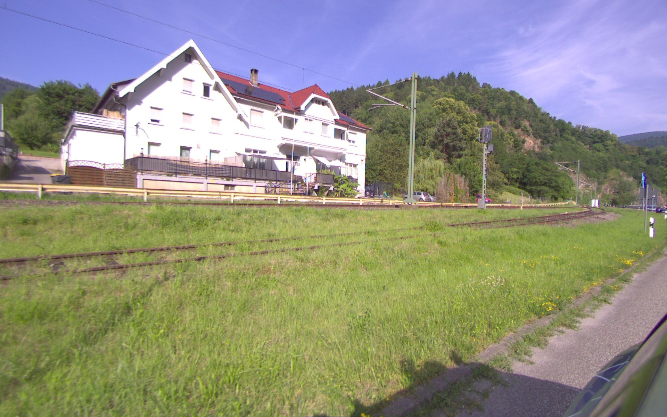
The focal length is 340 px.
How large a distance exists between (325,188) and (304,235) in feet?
72.0

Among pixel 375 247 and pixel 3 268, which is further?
pixel 375 247

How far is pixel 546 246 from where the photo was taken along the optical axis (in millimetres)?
10610

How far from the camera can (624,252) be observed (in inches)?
387

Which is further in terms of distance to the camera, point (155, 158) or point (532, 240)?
point (155, 158)

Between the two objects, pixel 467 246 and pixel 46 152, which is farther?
pixel 46 152

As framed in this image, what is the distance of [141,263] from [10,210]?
570 cm

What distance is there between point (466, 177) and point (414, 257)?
149ft

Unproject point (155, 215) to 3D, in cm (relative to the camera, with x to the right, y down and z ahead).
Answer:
(-490, 31, 975)

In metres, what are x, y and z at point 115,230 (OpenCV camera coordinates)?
(-5.37, 0.64, 8.67)

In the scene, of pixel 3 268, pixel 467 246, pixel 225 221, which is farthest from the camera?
pixel 225 221

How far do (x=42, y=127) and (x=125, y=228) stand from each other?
2761 inches

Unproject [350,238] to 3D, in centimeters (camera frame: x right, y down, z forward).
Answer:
(55, 84, 893)

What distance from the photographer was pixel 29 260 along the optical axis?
5371mm

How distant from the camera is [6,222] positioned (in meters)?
7.94

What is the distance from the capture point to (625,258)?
8587 mm

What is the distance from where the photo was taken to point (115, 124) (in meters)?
24.7

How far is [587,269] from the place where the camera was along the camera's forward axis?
6892mm

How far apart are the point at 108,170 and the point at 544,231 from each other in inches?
948

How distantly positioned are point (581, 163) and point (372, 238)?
6104cm

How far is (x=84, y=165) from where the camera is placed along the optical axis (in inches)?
822

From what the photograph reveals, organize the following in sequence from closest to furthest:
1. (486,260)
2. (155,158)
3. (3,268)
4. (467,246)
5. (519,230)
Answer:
(3,268)
(486,260)
(467,246)
(519,230)
(155,158)

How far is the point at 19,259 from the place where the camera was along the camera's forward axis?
561cm
